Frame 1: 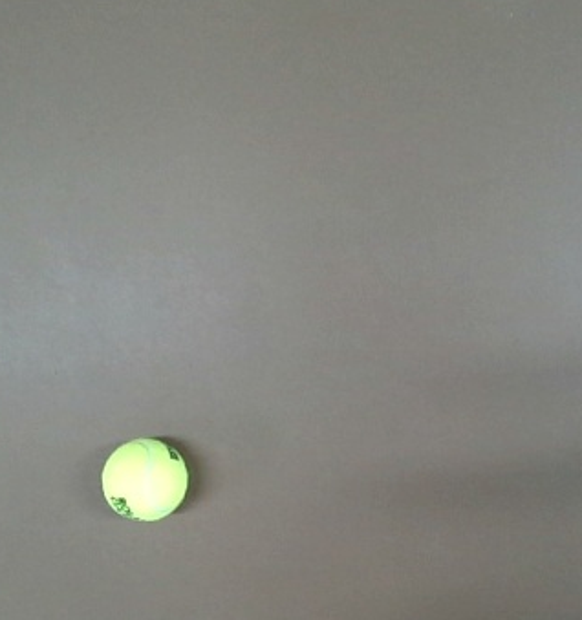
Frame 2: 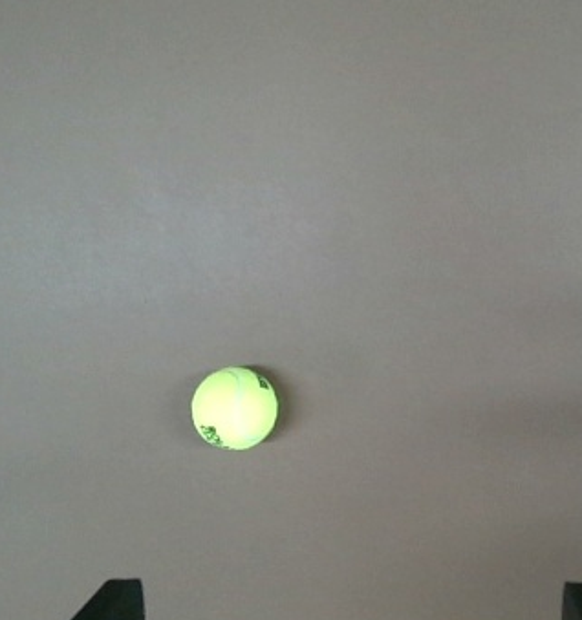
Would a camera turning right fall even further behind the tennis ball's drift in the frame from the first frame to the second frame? no
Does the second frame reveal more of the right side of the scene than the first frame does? no
